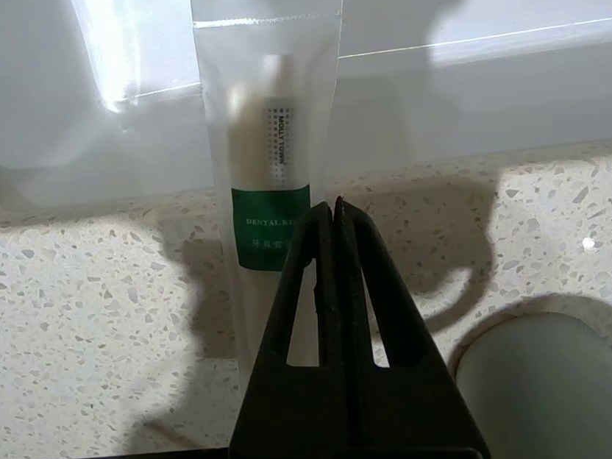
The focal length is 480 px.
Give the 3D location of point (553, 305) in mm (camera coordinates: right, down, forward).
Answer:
(96, 30, 186)

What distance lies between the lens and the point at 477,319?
18.9 cm

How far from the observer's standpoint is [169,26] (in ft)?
0.83

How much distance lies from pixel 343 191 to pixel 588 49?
17.9 cm

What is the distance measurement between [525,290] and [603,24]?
0.550 feet

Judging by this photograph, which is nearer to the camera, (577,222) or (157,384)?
(577,222)

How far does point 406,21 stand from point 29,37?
0.18 metres

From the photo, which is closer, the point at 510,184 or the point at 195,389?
the point at 510,184

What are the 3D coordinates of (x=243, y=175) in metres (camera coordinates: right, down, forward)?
(-0.020, -0.017, 0.147)

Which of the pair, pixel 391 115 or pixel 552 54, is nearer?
pixel 391 115

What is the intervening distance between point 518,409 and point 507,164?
0.08m

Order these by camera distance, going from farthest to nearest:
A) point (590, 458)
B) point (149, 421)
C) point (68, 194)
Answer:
point (149, 421)
point (68, 194)
point (590, 458)

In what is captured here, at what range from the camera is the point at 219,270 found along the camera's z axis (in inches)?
6.98

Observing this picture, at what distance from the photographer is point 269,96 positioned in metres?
0.14

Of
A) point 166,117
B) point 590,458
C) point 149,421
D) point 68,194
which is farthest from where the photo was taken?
point 166,117

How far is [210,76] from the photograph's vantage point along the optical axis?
0.445ft

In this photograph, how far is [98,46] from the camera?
0.826 ft

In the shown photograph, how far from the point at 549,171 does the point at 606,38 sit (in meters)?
0.15

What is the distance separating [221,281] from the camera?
180 mm

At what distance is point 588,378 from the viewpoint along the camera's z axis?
0.16 m

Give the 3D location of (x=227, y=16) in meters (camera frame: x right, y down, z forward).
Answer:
(-0.021, -0.056, 0.127)

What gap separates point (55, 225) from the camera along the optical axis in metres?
0.17

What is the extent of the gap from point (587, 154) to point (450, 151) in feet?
0.14
